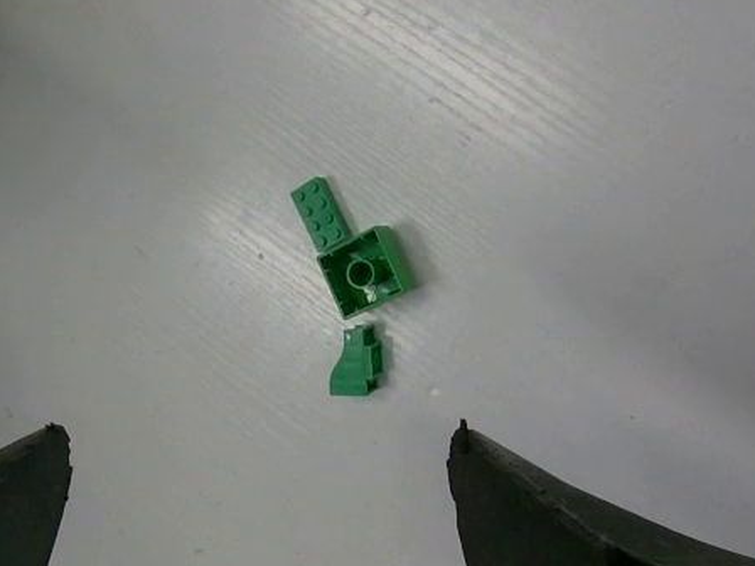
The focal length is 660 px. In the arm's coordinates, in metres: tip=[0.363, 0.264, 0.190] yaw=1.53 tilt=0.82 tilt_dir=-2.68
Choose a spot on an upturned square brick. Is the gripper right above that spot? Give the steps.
Upturned square brick: at (366, 272)
Spot straight below the gripper: (448, 339)
Gap right in the image: about -0.035 m
Gap up in the image: about 0.031 m
Image right, in the arm's axes = (cos(yaw), sin(yaw)) = (cos(1.53), sin(1.53)) = (0.041, 0.999)
Image up, in the arm's axes = (-sin(yaw), cos(yaw)) = (-0.999, 0.041)
Move = gap right * image right + gap up * image up = -0.035 * (0.041, 0.999) + 0.031 * (-0.999, 0.041) = (-0.032, -0.034) m
Target = tip + move = (0.363, 0.264) + (-0.032, -0.034) = (0.331, 0.230) m
Distance to move = sqrt((-0.032)^2 + (-0.034)^2) = 0.047 m
Lined up (within 0.02 m)? 0.047 >= 0.02, so no
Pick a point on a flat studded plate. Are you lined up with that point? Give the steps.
Flat studded plate: at (319, 216)
Spot straight below the gripper: (448, 339)
Gap right in the image: about -0.060 m
Gap up in the image: about 0.056 m
Image right, in the arm's axes = (cos(yaw), sin(yaw)) = (cos(1.53), sin(1.53)) = (0.041, 0.999)
Image up, in the arm's axes = (-sin(yaw), cos(yaw)) = (-0.999, 0.041)
Move = gap right * image right + gap up * image up = -0.060 * (0.041, 0.999) + 0.056 * (-0.999, 0.041) = (-0.058, -0.058) m
Target = tip + move = (0.363, 0.264) + (-0.058, -0.058) = (0.305, 0.206) m
Distance to move = sqrt((-0.058)^2 + (-0.058)^2) = 0.082 m
Lined up (within 0.02 m)? 0.082 >= 0.02, so no
